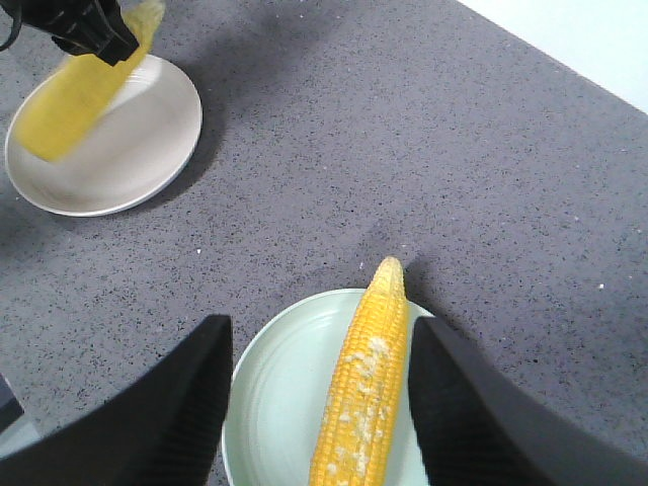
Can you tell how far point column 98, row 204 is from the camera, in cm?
Around 46.9 centimetres.
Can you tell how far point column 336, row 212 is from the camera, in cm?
Around 46.3 centimetres.
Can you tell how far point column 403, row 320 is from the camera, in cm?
Around 36.3 centimetres.
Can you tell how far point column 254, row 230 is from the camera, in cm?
Around 46.0 centimetres.
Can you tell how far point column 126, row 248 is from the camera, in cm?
Around 46.1 centimetres.
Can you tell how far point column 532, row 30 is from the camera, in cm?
Around 52.5 centimetres.
